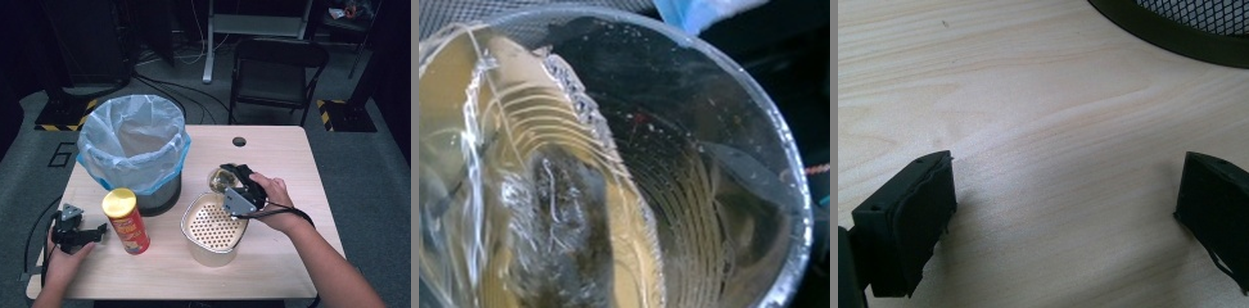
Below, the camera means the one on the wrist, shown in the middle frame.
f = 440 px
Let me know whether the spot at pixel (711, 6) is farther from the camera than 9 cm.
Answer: yep
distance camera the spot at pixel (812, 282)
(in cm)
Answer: 8.3 cm
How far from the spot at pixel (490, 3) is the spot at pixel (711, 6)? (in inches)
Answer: 4.3 in
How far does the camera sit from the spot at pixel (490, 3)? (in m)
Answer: 0.221 m
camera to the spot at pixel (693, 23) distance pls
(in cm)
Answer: 20.6 cm
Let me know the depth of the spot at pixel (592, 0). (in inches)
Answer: 9.0 in
